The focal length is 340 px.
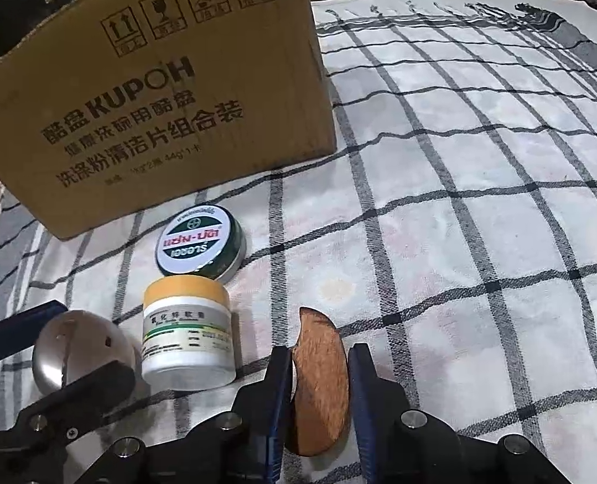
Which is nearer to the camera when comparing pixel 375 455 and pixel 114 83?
pixel 375 455

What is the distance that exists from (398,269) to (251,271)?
0.240 feet

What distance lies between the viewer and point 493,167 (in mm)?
178

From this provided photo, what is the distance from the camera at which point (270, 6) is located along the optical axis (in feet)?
0.421

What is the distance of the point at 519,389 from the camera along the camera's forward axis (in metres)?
0.107

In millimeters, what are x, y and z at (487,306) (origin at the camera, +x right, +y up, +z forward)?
(83, -28, 132)

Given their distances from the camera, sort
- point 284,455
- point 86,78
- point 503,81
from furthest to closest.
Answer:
point 503,81 → point 86,78 → point 284,455

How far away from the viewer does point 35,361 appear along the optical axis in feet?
0.350

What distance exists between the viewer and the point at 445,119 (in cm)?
21.3

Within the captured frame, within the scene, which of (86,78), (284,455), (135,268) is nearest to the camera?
(284,455)

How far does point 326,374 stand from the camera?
0.359 feet

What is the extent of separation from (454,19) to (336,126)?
0.990ft

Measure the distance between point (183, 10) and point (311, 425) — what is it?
0.176 meters

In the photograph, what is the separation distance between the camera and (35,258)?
0.236m

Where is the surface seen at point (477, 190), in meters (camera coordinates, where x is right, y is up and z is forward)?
(0.099, 0.030, 0.171)

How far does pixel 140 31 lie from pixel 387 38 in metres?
0.286

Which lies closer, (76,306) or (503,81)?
(76,306)

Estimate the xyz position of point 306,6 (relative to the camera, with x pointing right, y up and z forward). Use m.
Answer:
(0.002, 0.111, 0.133)

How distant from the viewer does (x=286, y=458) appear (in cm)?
11.5

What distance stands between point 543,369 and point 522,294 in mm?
37

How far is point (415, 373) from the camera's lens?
0.124m

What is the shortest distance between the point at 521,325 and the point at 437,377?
46mm

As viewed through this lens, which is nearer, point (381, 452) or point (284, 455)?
point (381, 452)
